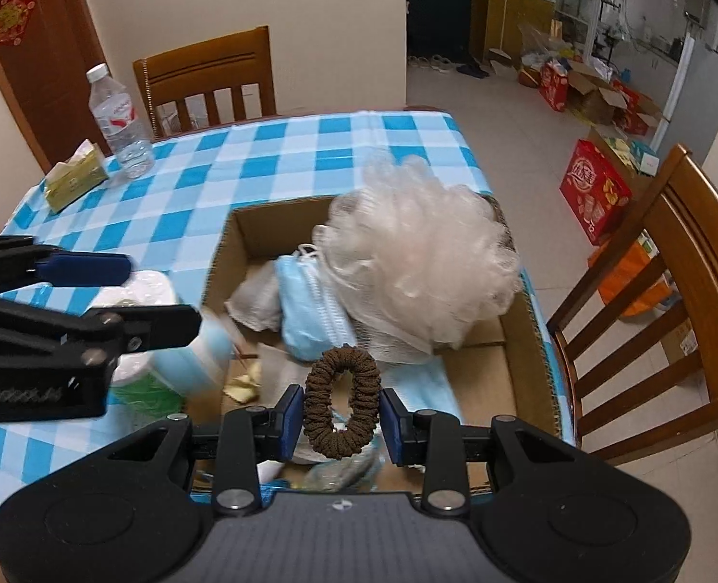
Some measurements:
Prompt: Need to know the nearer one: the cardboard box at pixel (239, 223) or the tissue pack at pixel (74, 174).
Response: the cardboard box

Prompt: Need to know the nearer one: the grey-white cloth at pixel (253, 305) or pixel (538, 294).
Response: the grey-white cloth at pixel (253, 305)

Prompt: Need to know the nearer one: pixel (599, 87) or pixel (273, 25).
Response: pixel (273, 25)

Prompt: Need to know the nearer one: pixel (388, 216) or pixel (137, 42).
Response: pixel (388, 216)

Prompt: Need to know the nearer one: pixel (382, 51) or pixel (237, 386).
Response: pixel (237, 386)

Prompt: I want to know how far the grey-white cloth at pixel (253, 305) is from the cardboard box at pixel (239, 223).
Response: about 3.6 inches

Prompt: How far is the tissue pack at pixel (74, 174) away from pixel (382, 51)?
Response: about 71.3 inches

